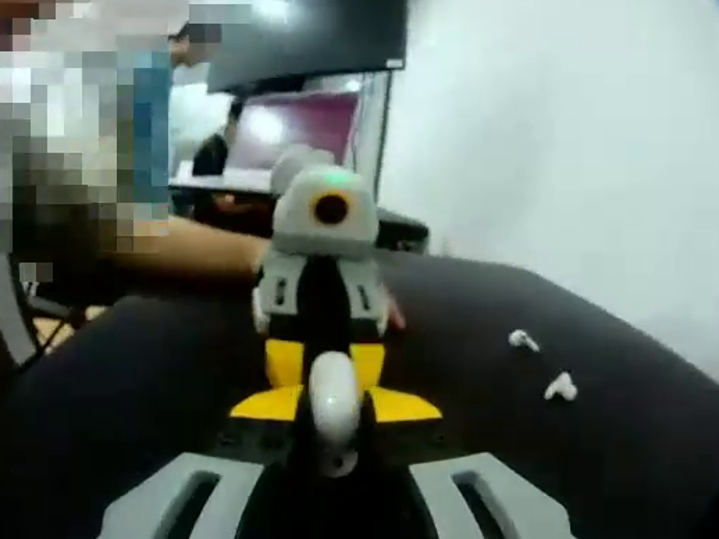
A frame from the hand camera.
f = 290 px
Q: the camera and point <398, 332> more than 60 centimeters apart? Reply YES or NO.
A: NO
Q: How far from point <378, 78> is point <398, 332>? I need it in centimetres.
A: 242.5 centimeters
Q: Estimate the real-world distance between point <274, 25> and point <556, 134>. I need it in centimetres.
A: 74.6 centimeters
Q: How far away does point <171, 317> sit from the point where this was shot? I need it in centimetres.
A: 21.1 centimeters
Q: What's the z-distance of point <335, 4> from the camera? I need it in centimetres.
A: 46.1 centimeters
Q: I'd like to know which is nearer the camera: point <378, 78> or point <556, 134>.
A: Point <556, 134>
